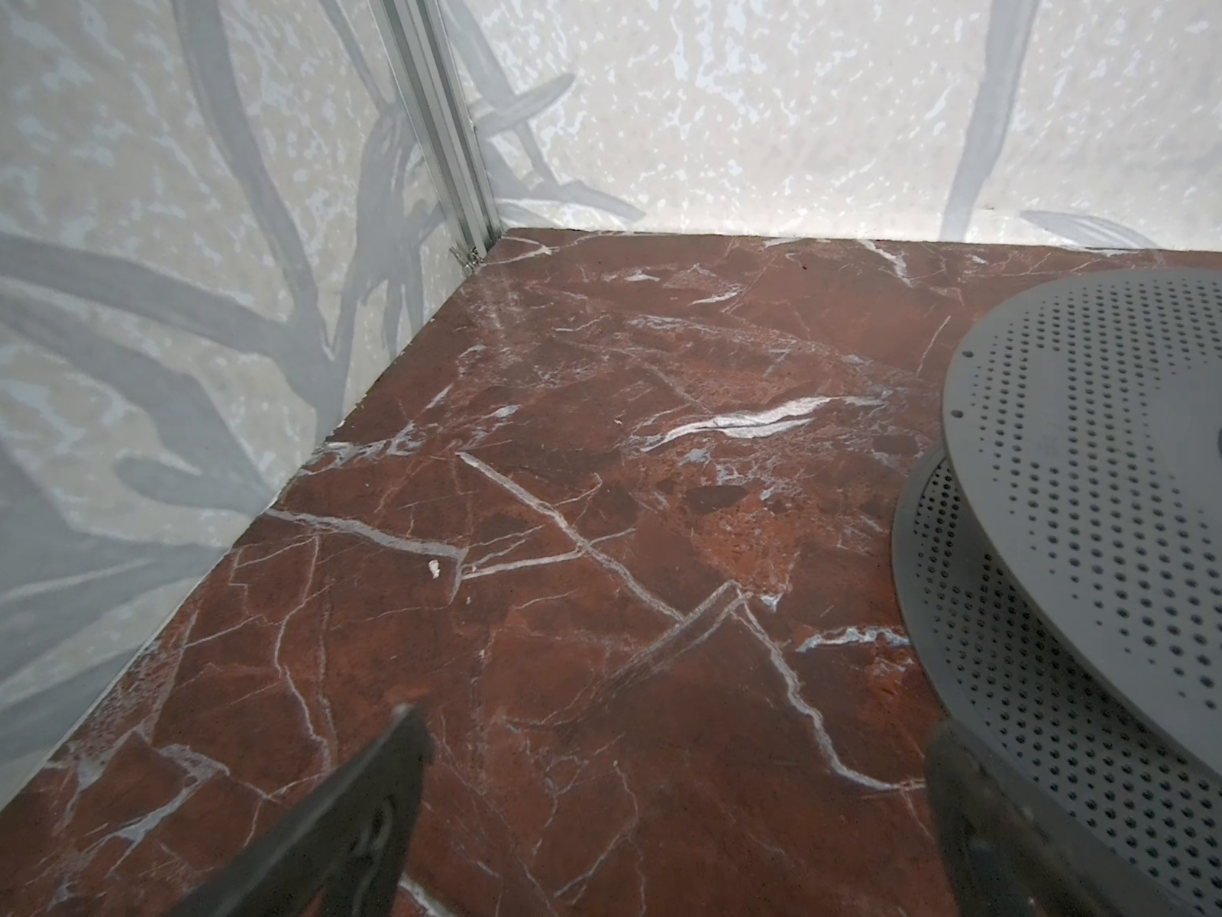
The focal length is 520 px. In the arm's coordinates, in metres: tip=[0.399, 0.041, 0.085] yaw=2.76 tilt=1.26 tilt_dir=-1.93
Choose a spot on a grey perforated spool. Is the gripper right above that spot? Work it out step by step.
Grey perforated spool: at (1172, 556)
Spot straight below the gripper: (688, 849)
Error right in the picture ≈ 0.121 m
Error up in the picture ≈ 0.040 m
Picture right, in the arm's axes = (cos(yaw), sin(yaw)) = (cos(2.76), sin(2.76)) = (-0.928, 0.372)
Picture up, in the arm's axes = (-sin(yaw), cos(yaw)) = (-0.372, -0.928)
Move = error right × picture right + error up × picture up = 0.121 × (-0.928, 0.372) + 0.040 × (-0.372, -0.928) = (-0.127, 0.008) m
Goal = tip + move = (0.399, 0.041) + (-0.127, 0.008) = (0.272, 0.049) m
Distance to move = √((-0.127)² + 0.008²) = 0.127 m
Lined up (within 0.02 m)? 0.127 ≥ 0.02, so no
